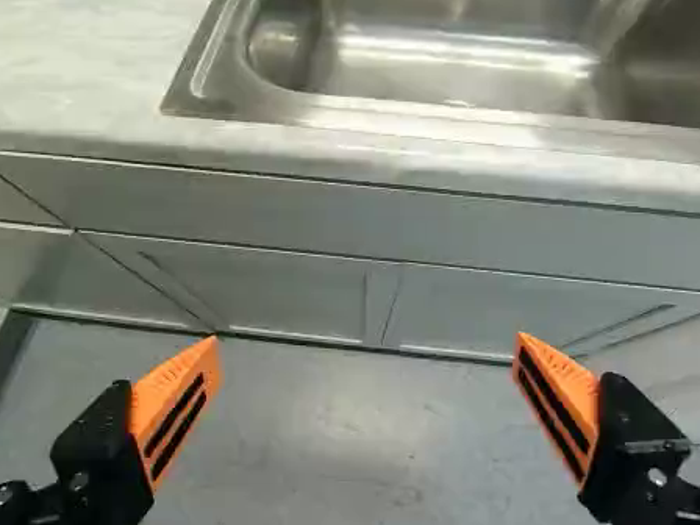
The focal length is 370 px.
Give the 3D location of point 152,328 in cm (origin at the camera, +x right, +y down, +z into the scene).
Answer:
(-57.5, 19.4, 111.2)

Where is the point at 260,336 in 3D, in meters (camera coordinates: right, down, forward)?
(-0.247, 0.205, 1.044)

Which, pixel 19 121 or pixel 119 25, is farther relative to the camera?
pixel 119 25

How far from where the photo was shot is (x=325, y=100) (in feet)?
1.11

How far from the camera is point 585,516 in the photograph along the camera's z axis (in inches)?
35.78

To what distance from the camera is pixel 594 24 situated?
1.933ft

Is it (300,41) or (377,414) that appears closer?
(300,41)

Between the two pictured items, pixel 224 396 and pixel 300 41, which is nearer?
pixel 300 41

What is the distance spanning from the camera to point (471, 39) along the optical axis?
63.8cm

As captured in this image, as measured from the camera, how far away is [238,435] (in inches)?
39.26

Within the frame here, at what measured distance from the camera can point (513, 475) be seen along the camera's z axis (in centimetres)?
95.0

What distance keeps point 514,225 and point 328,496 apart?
0.87 m

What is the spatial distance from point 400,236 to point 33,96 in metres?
0.38

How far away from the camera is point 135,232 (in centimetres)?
49.6

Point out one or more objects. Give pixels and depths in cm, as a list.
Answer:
- counter (55,58): 37.0 cm
- metal sink basin (444,11): 61.6 cm

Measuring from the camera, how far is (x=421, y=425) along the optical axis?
3.288ft

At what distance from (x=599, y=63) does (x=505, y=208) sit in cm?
46.7

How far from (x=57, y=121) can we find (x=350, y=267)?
349mm
